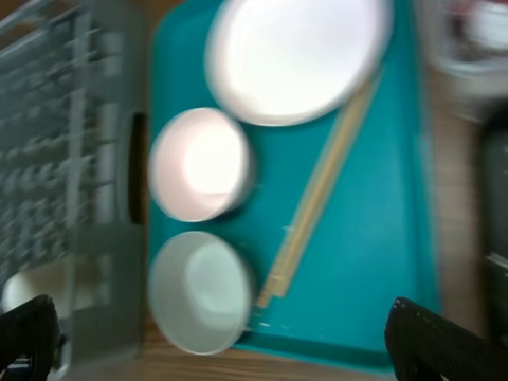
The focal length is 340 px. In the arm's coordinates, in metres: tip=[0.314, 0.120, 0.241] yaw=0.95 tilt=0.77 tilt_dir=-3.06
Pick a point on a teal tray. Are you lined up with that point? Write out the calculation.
Teal tray: pixel (367, 265)
Going straight down, the gripper lands at: (371, 260)
Error right in the image ≈ -0.003 m
Error up in the image ≈ -0.005 m
Image right, in the arm's axes = (cos(yaw), sin(yaw)) = (cos(0.95), sin(0.95)) = (0.582, 0.813)
Image up, in the arm's axes = (-sin(yaw), cos(yaw)) = (-0.813, 0.582)
Move = error right · image right + error up · image up = -0.003 · (0.582, 0.813) + (-0.005) · (-0.813, 0.582) = (0.002, -0.005) m
Goal = tip + move = (0.314, 0.120) + (0.002, -0.005) = (0.316, 0.115) m
Distance to move = √(0.002² + (-0.005)²) = 0.005 m
Lined up (within 0.02 m)? 0.005 < 0.02, so yes
